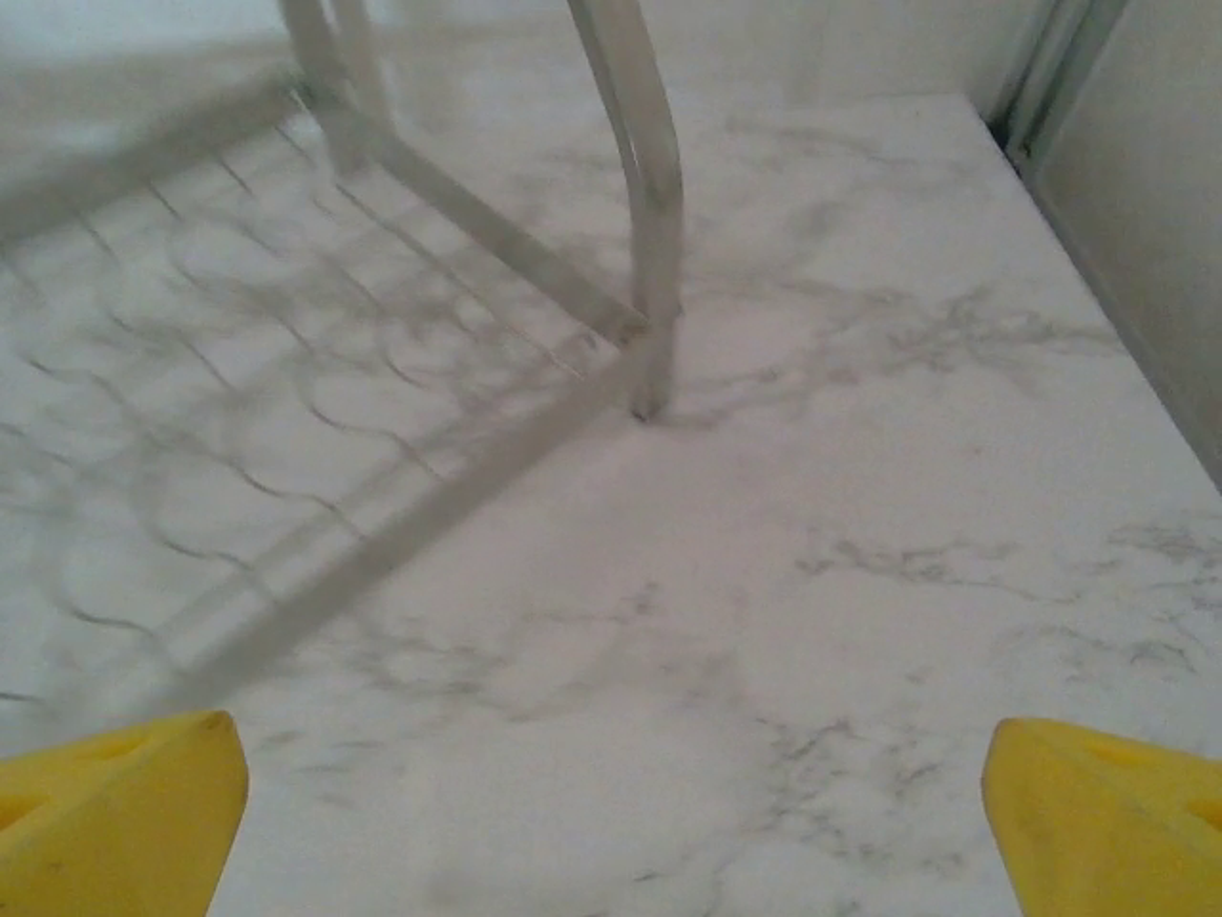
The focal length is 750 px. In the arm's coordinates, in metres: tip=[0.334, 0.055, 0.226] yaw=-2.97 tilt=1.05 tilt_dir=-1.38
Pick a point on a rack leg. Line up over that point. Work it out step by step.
Rack leg: pixel (648, 213)
Spot straight below the gripper: (635, 906)
Gap right in the image: about 0.008 m
Gap up in the image: about 0.204 m
Image right, in the arm's axes = (cos(yaw), sin(yaw)) = (cos(-2.97), sin(-2.97)) = (-0.985, -0.171)
Image up, in the arm's axes = (-sin(yaw), cos(yaw)) = (0.171, -0.985)
Move = gap right * image right + gap up * image up = 0.008 * (-0.985, -0.171) + 0.204 * (0.171, -0.985) = (0.027, -0.202) m
New position = tip + move = (0.334, 0.055) + (0.027, -0.202) = (0.361, -0.147) m
Length of the move = sqrt(0.027^2 + (-0.202)^2) = 0.204 m
Lined up already (within 0.02 m)? 0.204 >= 0.02, so no
